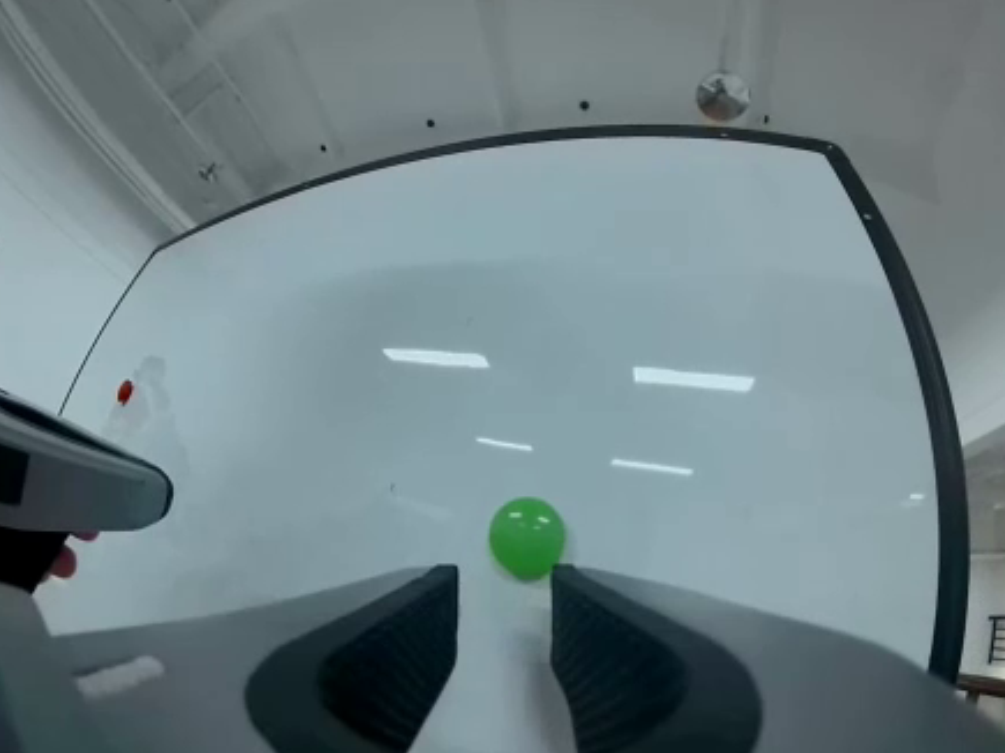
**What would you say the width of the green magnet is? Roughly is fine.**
3 centimetres

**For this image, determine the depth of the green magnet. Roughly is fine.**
13 centimetres

